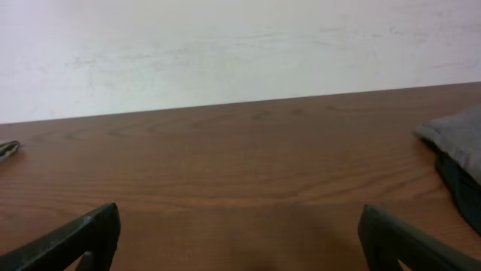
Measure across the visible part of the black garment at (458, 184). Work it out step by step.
Physical size ≈ 3.0 cm
Endpoints: (449, 190), (472, 178)
Apparent size = √((472 − 449)² + (190 − 178)²) = 26 px
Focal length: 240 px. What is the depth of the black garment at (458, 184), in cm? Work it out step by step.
Distance = focal length × physical size / apparent size = 240 × 3.0 / 26 = 27.7 cm
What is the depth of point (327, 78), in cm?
57.8
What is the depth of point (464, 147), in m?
0.32
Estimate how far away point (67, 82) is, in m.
0.60
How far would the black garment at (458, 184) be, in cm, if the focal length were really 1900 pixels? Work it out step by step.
Distance = focal length × physical size / apparent size = 1900 × 3.0 / 26 = 219.2 cm
